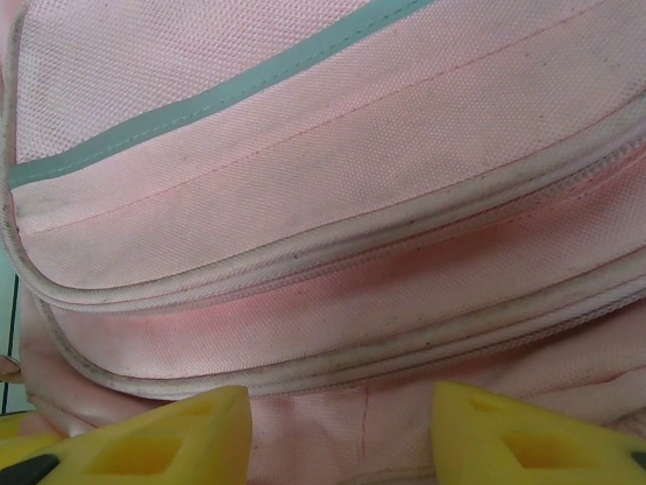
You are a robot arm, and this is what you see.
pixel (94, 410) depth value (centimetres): 14.7
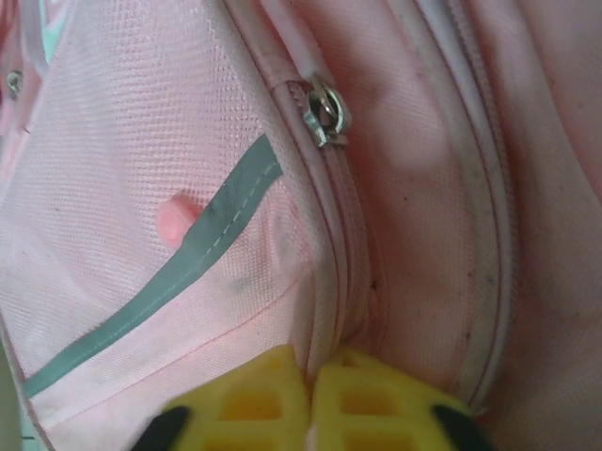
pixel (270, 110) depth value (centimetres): 8.5
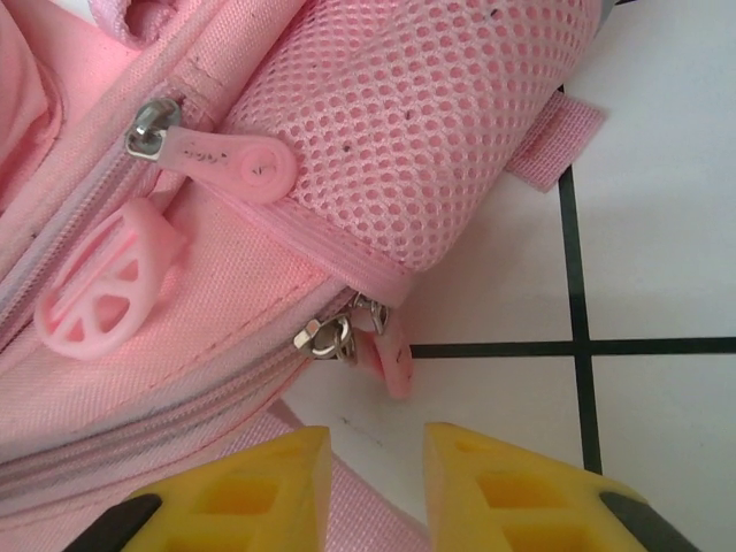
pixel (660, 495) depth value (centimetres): 10.3
